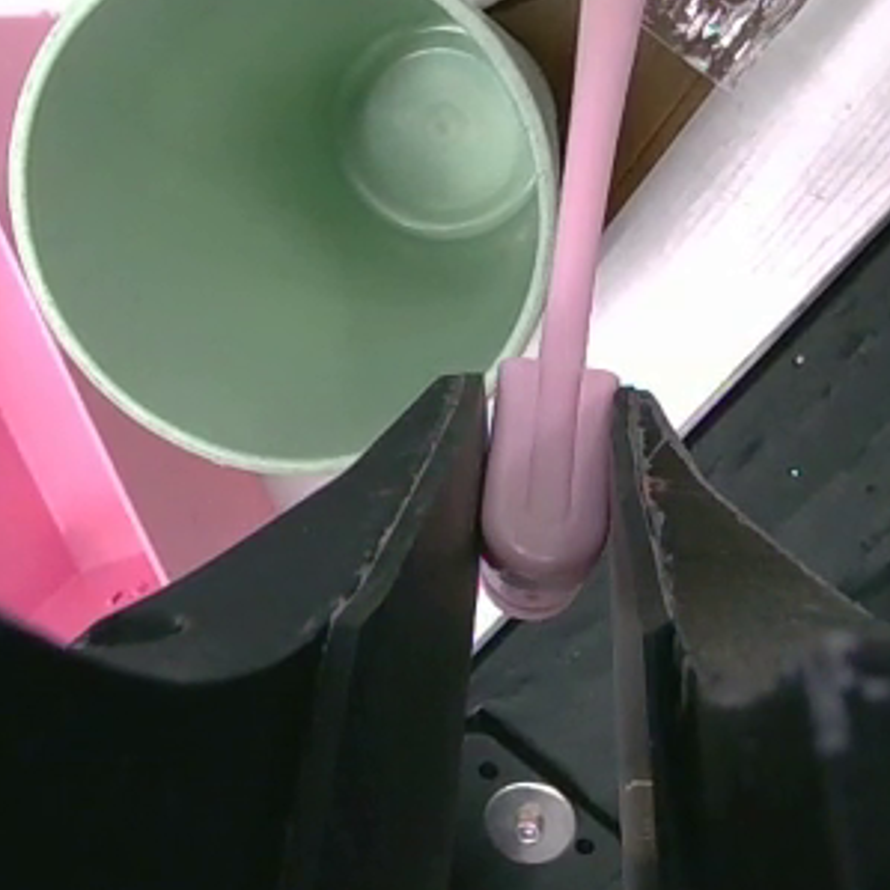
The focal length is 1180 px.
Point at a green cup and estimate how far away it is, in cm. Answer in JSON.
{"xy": [281, 171], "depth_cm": 27.4}
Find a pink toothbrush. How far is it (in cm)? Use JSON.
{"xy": [546, 483], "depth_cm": 13.6}
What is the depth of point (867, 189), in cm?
32.8
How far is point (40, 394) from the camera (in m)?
0.36
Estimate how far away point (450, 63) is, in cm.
30.3
